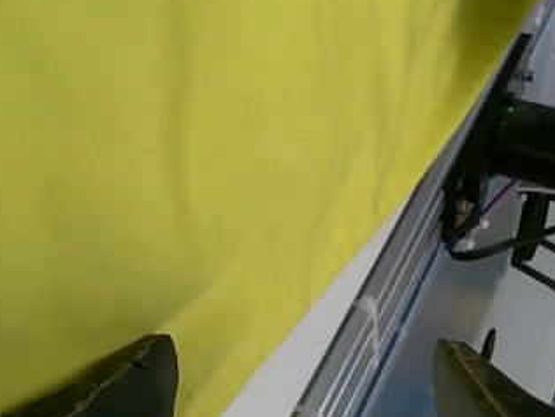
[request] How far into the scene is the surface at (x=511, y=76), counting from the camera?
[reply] 55.5 centimeters.
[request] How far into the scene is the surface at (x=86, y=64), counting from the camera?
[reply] 11.4 centimeters.
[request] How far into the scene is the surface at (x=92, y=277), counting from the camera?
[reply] 13.2 centimeters.
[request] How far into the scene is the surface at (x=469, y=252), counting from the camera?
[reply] 59.1 centimeters.
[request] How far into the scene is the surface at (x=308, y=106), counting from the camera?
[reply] 19.3 centimeters.
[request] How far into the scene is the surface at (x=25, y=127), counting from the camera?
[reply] 10.6 centimeters.
